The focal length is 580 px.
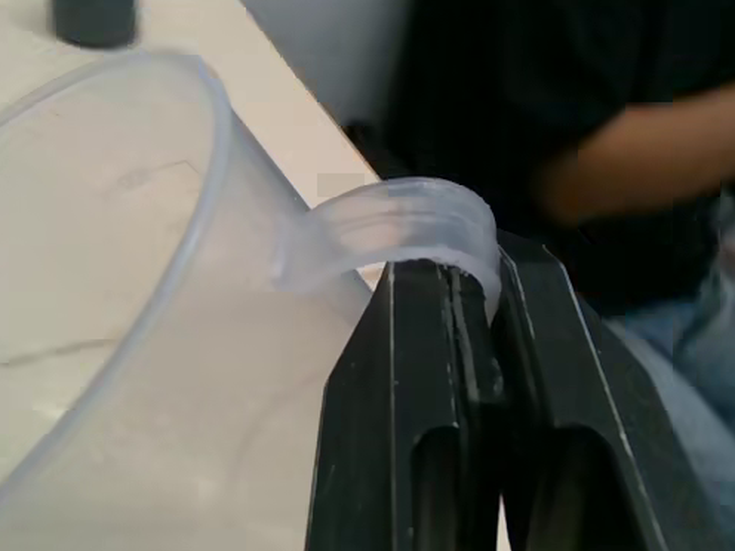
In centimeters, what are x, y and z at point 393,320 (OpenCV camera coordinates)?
(0.3, 0.5, 6.6)

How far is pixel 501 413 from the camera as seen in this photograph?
0.06 metres

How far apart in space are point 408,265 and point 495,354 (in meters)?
0.02

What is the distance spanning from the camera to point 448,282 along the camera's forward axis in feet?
0.24

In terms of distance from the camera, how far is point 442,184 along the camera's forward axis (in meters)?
0.09

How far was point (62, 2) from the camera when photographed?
38.8 centimetres

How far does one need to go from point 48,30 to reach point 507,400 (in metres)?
0.47

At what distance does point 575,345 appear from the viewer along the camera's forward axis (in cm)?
6.3

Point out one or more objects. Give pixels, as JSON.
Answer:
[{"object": "clear cup", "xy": [77, 326]}]

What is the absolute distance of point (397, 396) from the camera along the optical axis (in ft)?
0.19

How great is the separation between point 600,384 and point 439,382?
0.02 meters

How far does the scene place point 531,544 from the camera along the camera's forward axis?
2.49 inches

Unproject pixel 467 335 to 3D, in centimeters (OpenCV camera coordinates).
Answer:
(1.2, 0.7, 6.7)

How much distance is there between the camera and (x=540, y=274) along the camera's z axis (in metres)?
0.07
